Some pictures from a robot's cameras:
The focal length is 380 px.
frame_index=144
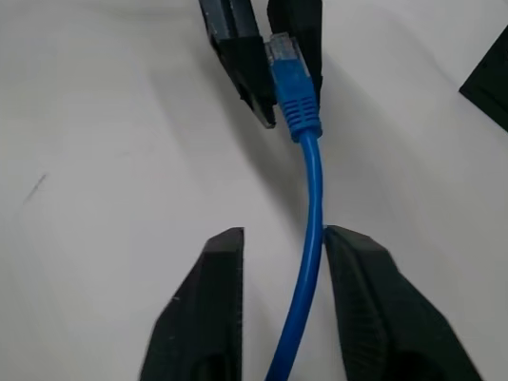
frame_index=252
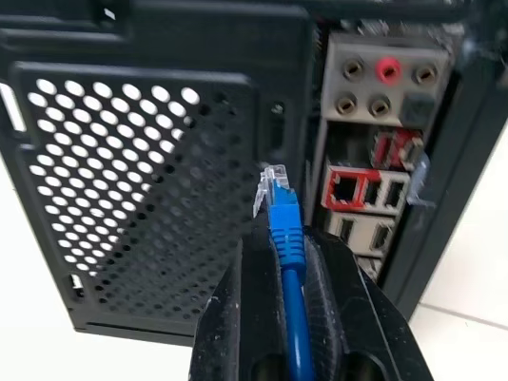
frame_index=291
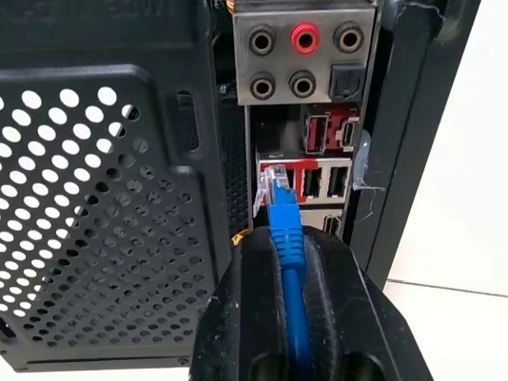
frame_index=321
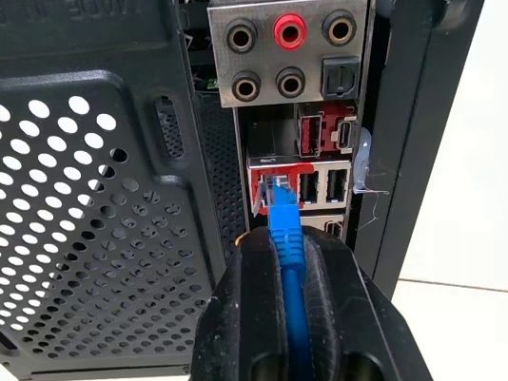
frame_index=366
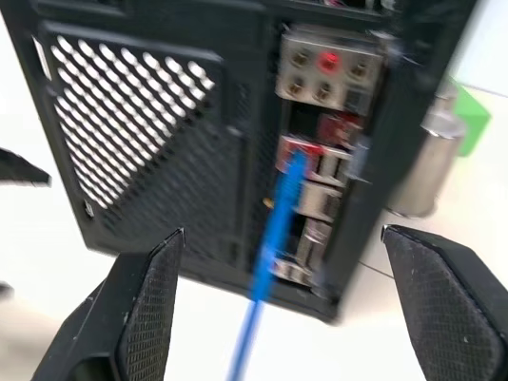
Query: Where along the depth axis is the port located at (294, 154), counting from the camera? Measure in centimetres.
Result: It's roughly 16.8 centimeters from the lens.
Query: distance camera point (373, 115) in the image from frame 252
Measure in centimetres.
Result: Somewhere near 12.2 centimeters.
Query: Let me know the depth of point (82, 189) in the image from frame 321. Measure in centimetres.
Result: It's about 10.8 centimeters away.
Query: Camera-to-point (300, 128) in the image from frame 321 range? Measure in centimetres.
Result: 10.3 centimeters, roughly.
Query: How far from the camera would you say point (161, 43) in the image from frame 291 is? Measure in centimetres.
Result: Roughly 9.1 centimeters from the viewpoint.
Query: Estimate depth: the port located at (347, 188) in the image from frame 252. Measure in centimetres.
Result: 13.8 centimeters or so.
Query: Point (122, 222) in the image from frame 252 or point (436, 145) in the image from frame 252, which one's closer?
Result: Should be point (436, 145) in the image from frame 252.
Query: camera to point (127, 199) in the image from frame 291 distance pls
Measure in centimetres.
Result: Close to 11.7 centimeters.
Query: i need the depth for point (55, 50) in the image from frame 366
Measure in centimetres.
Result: 15.8 centimeters from the camera.
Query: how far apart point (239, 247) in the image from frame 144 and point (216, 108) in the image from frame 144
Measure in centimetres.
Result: Around 13.7 centimeters, point to point.
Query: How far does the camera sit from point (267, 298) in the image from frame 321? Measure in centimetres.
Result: It's roughly 6.5 centimeters from the lens.
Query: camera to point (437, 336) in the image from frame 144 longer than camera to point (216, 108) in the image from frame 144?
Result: No
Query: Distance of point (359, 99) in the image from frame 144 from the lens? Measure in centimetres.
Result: Approximately 23.0 centimeters.
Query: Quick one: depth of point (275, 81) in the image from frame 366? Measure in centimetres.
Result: Point (275, 81) in the image from frame 366 sits about 14.9 centimeters away.
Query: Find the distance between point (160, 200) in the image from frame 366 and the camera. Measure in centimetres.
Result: I'd estimate 20.7 centimeters.
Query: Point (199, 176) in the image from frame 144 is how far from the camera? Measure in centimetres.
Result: The camera is 18.5 centimeters from point (199, 176) in the image from frame 144.
